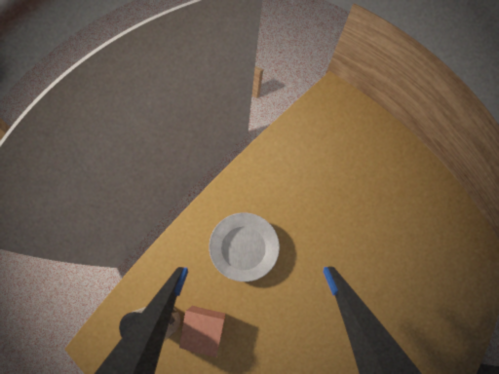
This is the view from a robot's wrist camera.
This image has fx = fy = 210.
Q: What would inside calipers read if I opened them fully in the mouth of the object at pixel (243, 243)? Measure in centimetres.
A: About 12 centimetres
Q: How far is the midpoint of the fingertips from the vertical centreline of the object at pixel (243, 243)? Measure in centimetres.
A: About 4 centimetres
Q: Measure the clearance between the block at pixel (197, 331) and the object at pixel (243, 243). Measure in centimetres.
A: About 7 centimetres
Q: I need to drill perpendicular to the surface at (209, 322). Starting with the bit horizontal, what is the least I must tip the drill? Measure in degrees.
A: About 89°
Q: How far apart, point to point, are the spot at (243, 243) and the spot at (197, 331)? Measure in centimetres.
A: About 18 centimetres
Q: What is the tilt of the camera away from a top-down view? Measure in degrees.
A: About 22°
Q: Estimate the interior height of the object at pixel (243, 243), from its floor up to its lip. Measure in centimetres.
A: About 3 centimetres
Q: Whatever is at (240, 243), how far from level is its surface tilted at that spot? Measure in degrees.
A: About 0°
